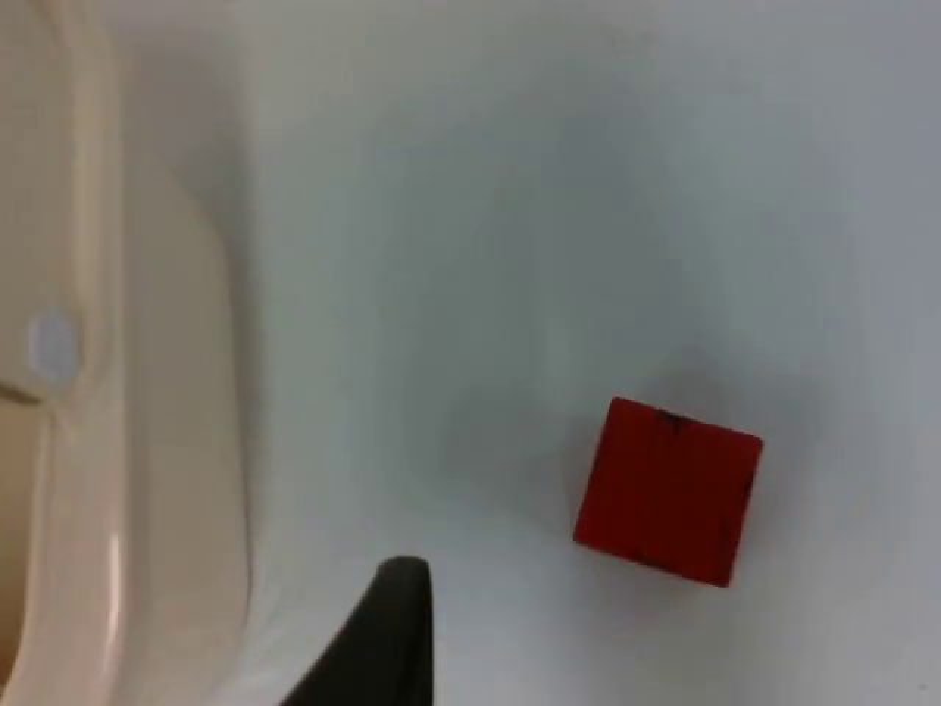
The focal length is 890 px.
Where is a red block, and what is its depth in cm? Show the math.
Position in the image: (669, 493)
Opposite edges: (591, 470), (744, 514)
Apparent size = sqrt((744 - 591)^2 + (514 - 470)^2) = 159 px
Physical size: about 4.8 cm
Depth = focal length * physical size / apparent size = 890 * 4.8 / 159 = 26.9 cm
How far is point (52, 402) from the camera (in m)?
0.212
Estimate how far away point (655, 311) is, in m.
0.346
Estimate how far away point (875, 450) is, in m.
0.325
